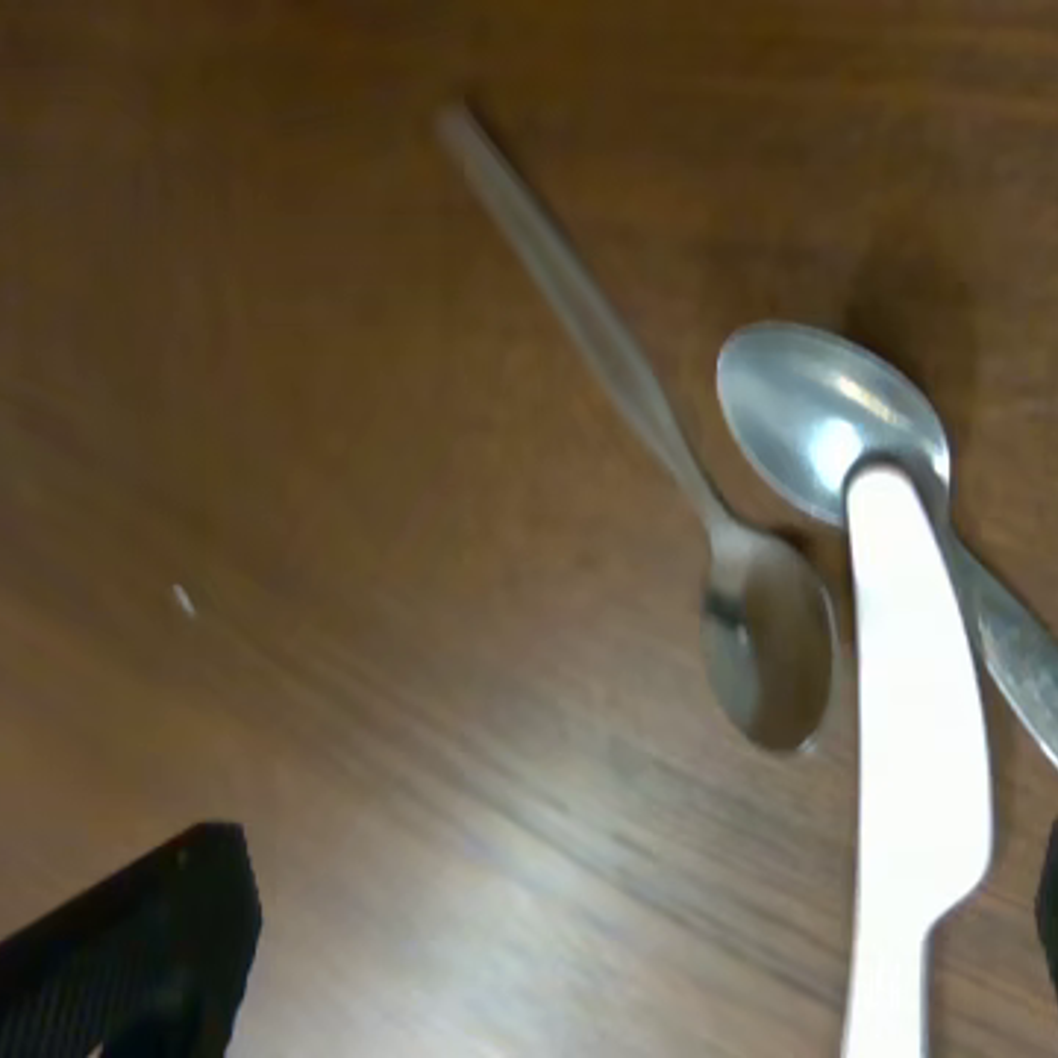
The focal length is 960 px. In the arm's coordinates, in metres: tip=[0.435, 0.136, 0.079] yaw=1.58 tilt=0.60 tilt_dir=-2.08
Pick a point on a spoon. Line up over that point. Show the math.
Spoon: at (765, 621)
Spot straight below the gripper: (889, 659)
Offset right in the image ≈ -0.024 m
Offset up in the image ≈ 0.003 m
Image right, in the arm's axes = (cos(yaw), sin(yaw)) = (cos(1.58), sin(1.58)) = (-0.009, 1.000)
Image up, in the arm's axes = (-sin(yaw), cos(yaw)) = (-1.000, -0.009)
Move = offset right × image right + offset up × image up = -0.024 × (-0.009, 1.000) + 0.003 × (-1.000, -0.009) = (-0.003, -0.024) m
New position = tip + move = (0.435, 0.136) + (-0.003, -0.024) = (0.432, 0.112) m
Distance to move = √((-0.003)² + (-0.024)²) = 0.024 m
Already lined up (within 0.02 m)? 0.024 ≥ 0.02, so no
